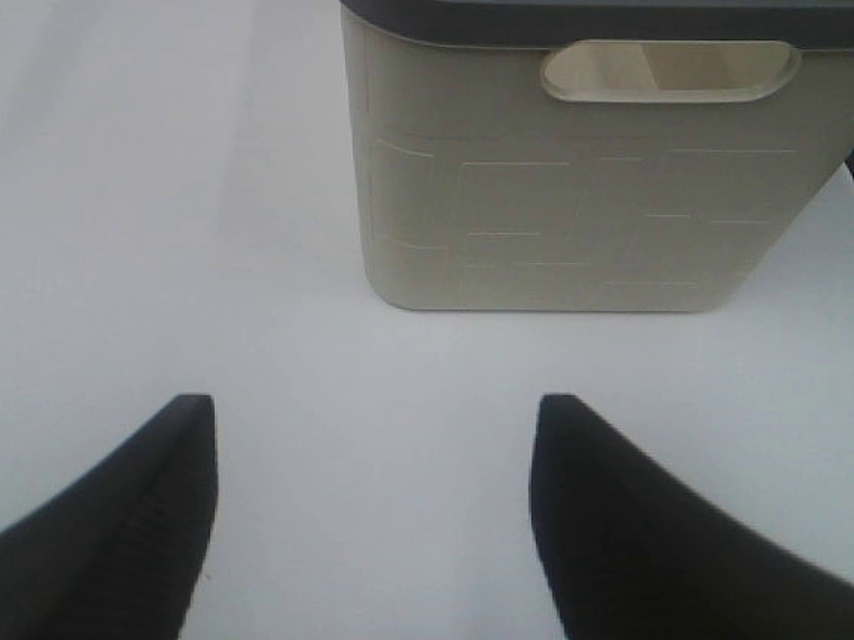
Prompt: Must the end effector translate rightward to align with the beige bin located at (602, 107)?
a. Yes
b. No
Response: a

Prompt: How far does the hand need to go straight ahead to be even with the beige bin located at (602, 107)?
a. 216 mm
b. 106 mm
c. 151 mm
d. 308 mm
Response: c

